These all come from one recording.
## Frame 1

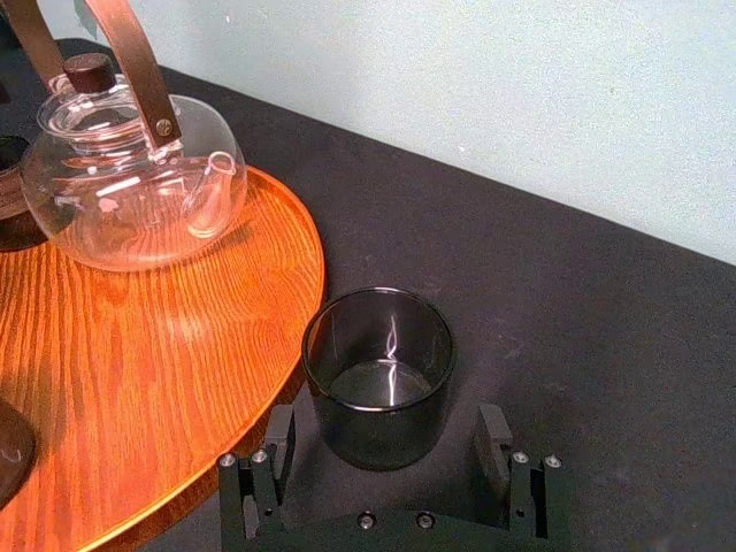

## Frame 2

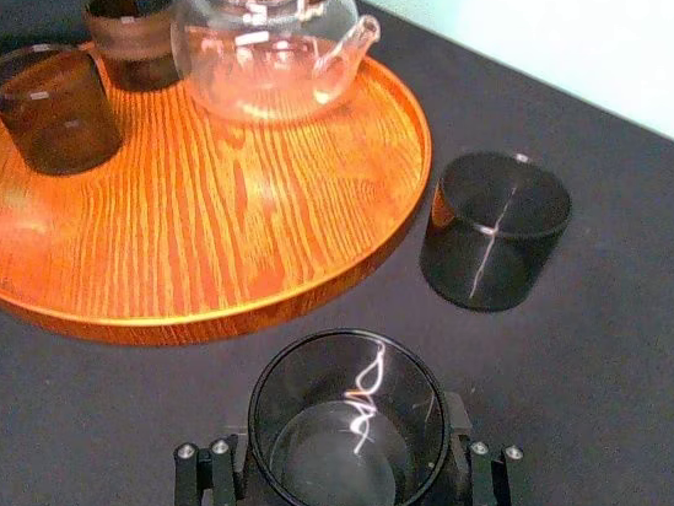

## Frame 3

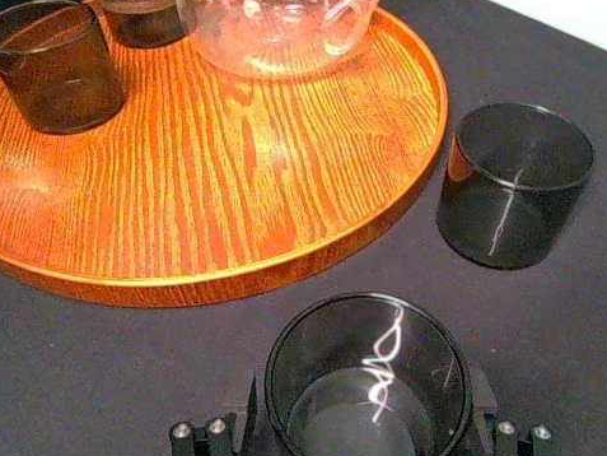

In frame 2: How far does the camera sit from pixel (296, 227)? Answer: 294 mm
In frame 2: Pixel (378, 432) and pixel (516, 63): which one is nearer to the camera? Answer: pixel (378, 432)
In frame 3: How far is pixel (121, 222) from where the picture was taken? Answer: 281 mm
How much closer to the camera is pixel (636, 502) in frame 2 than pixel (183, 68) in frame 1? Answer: 393 mm
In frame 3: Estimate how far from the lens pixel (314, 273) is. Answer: 252 mm
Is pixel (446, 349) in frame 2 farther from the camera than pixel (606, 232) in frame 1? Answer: no
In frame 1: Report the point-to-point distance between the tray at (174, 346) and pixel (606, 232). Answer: 298 mm
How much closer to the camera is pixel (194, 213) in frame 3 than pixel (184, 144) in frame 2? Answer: 68 mm
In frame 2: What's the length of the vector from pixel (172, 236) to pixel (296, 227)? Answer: 74 mm
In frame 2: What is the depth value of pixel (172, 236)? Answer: 286 mm
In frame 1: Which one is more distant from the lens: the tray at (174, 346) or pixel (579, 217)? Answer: pixel (579, 217)
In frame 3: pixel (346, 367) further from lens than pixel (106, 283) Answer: no
